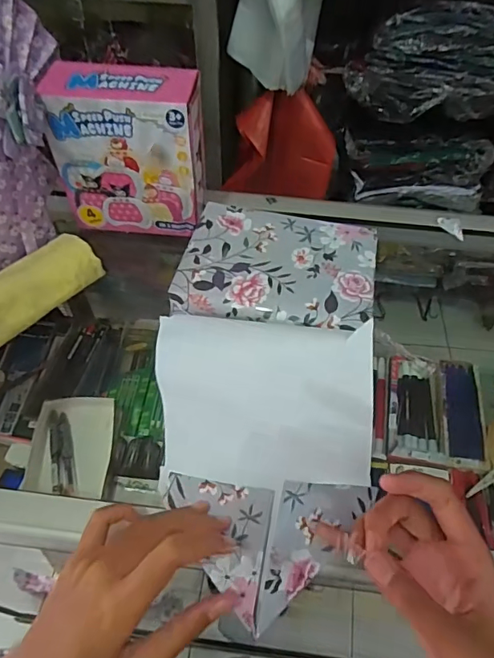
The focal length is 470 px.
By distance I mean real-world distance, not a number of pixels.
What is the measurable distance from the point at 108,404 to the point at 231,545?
1.011ft

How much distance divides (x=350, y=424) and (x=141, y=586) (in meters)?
0.161

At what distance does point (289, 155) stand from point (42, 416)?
33.35 inches

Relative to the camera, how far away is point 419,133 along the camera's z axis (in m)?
1.142

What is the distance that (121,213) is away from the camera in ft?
1.570

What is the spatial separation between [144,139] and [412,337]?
5.128 ft

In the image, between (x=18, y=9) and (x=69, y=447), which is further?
(x=69, y=447)

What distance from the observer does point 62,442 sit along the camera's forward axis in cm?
53.6

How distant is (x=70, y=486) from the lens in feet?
1.697

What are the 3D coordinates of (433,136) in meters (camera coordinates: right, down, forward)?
(0.453, -0.468, 1.145)

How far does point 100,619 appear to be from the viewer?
0.237 meters

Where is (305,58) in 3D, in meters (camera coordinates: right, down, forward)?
(0.118, -0.545, 0.957)

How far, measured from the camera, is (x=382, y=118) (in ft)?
3.561

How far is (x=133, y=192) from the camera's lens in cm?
45.7

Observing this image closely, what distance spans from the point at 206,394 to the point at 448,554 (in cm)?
18.3

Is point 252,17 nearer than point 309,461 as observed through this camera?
No

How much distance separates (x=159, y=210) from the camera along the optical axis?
470 millimetres

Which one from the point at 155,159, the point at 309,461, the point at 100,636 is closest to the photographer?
the point at 100,636

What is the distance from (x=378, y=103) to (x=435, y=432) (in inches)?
31.54

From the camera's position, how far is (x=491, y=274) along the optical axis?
58.54 inches

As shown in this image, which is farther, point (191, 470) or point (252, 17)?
point (252, 17)

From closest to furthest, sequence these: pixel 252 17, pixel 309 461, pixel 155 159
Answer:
pixel 309 461 < pixel 155 159 < pixel 252 17

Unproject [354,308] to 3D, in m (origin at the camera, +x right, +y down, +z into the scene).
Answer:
(0.077, -0.015, 0.336)
